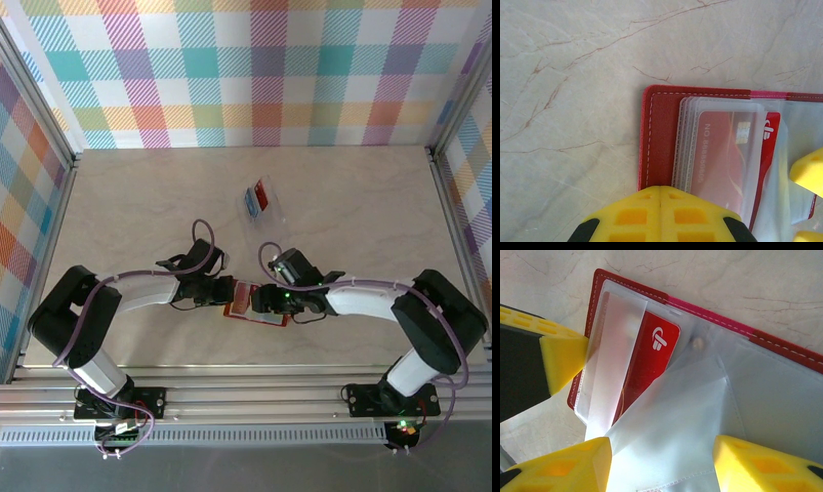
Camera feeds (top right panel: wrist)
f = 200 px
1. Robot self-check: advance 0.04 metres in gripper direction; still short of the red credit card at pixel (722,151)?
no
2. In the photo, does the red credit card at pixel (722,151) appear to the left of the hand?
no
